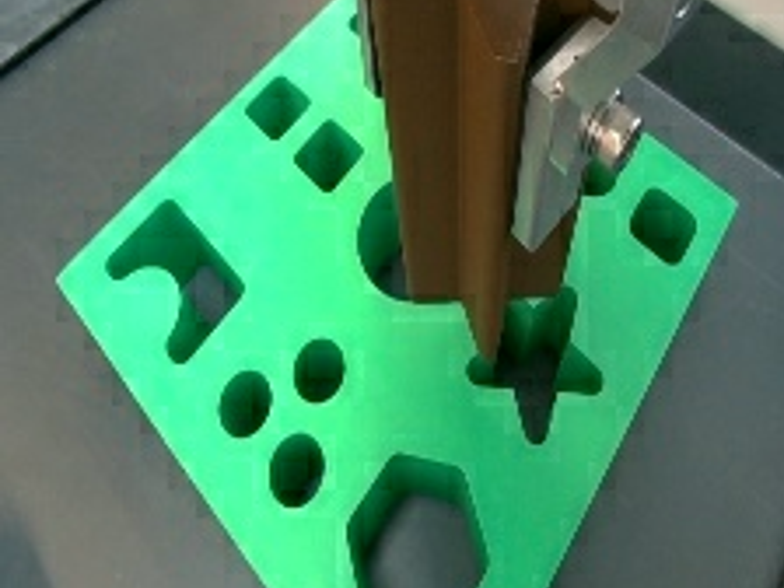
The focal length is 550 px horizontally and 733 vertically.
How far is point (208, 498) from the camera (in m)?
0.210
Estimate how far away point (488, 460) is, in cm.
21.5
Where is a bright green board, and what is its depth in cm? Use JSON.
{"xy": [274, 194], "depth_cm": 26.7}
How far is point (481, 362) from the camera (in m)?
0.238
